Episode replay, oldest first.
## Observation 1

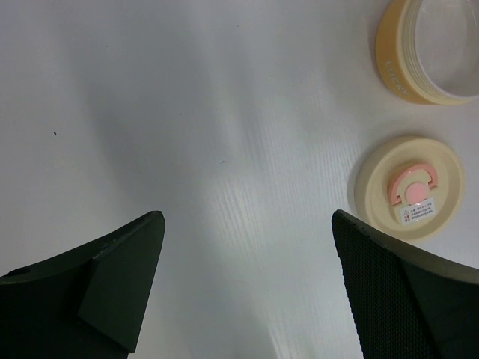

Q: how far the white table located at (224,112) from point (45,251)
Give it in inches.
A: Estimated: 8.5 inches.
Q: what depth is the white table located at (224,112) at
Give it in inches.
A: Its depth is about 10.7 inches.
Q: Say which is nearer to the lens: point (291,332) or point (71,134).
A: Point (71,134) is nearer the lens.
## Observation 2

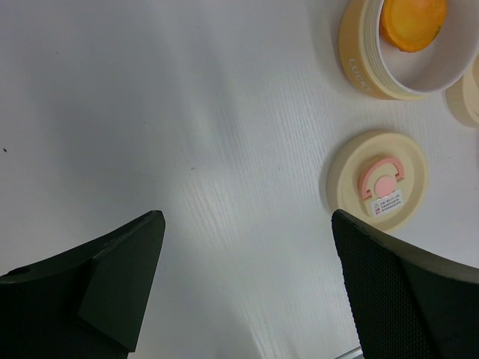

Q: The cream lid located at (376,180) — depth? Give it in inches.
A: 12.0 inches or so.
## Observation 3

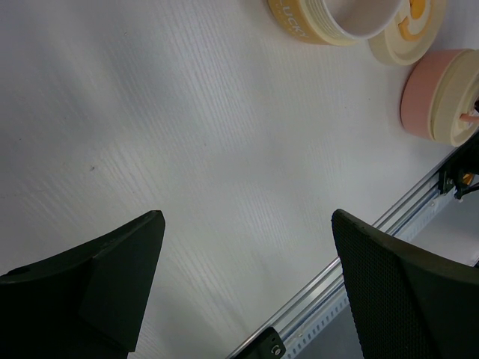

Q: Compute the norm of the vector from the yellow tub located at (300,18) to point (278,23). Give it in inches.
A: It comes to 1.3 inches.
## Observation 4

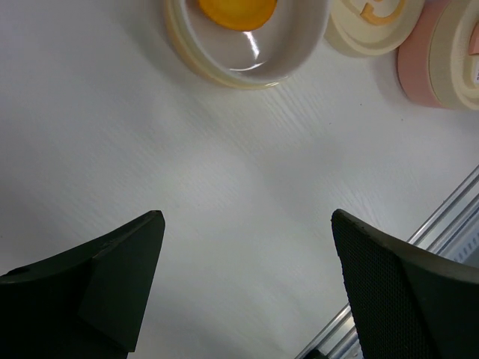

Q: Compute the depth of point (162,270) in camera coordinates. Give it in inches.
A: 11.1 inches from the camera.
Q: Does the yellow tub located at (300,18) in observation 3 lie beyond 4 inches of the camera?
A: Yes
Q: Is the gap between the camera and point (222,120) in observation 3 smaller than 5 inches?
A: No
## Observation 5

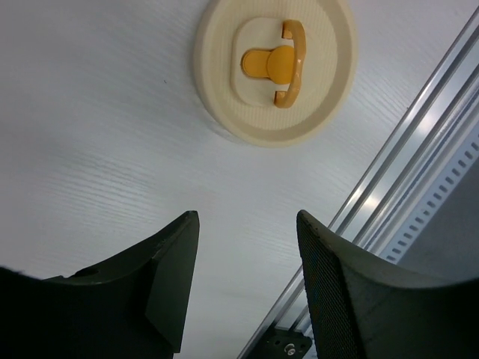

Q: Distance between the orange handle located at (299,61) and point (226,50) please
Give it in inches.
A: Around 1.8 inches, point to point.
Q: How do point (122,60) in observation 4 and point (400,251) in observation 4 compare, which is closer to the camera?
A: Point (400,251) in observation 4 is closest.
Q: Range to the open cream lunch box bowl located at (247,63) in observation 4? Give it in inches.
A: I'd estimate 10.1 inches.
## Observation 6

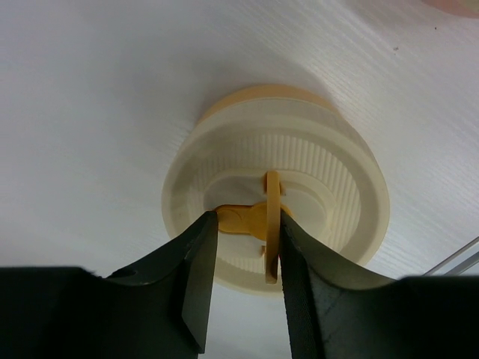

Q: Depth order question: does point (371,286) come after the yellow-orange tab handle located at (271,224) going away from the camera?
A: No
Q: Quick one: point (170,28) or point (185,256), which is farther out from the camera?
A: Farther: point (170,28)
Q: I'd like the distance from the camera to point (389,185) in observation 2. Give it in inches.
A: Somewhere near 12.2 inches.
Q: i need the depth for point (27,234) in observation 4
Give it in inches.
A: Around 9.1 inches.
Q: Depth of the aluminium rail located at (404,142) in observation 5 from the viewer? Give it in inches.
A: The aluminium rail located at (404,142) in observation 5 sits about 11.2 inches away.
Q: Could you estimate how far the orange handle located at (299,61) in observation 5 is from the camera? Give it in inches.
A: About 7.2 inches.
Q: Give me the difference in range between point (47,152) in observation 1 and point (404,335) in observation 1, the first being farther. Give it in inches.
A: That's about 7.0 inches.
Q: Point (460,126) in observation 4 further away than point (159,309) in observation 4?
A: Yes
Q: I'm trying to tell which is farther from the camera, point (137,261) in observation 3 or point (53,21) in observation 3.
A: Point (53,21) in observation 3, by depth.
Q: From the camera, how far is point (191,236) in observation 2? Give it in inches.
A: About 11.4 inches from the camera.
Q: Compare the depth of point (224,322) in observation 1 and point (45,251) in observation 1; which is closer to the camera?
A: Point (45,251) in observation 1 is closest.
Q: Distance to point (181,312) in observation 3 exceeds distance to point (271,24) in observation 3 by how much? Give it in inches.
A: Around 2.3 inches deeper.
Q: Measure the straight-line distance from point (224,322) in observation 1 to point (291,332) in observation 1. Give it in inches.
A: 3.2 inches
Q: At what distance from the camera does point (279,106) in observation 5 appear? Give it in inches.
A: I'd estimate 8.0 inches.
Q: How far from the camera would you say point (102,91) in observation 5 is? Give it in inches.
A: 7.0 inches, roughly.
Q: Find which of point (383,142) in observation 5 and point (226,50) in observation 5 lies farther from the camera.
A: Point (383,142) in observation 5 is the more distant one.
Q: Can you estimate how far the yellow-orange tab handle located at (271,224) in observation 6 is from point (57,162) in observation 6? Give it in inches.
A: Looks like 6.4 inches.
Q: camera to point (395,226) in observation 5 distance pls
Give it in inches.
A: Approximately 12.9 inches.
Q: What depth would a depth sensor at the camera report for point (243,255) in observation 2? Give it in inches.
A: About 12.1 inches from the camera.
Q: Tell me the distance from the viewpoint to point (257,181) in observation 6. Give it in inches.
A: Depth: 5.3 inches.
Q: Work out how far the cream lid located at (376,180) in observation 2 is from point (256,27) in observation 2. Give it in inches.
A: Close to 7.6 inches.
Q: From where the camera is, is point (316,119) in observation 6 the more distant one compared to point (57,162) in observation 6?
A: No
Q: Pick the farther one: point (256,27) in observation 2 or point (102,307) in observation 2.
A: Point (256,27) in observation 2, I'd say.
